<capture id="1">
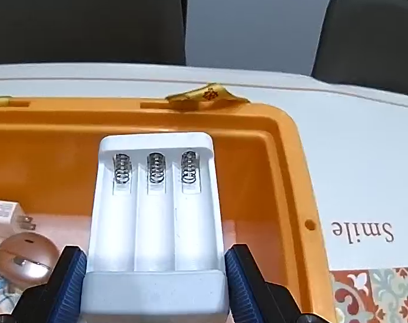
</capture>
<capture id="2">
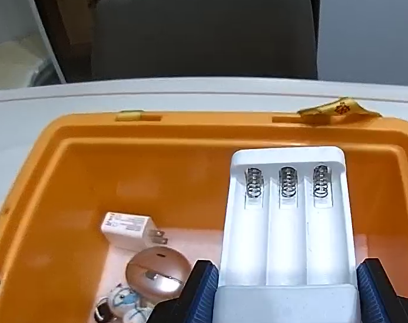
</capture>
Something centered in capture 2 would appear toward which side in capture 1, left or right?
left
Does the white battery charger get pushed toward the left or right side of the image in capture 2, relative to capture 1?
right
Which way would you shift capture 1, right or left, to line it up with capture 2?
right
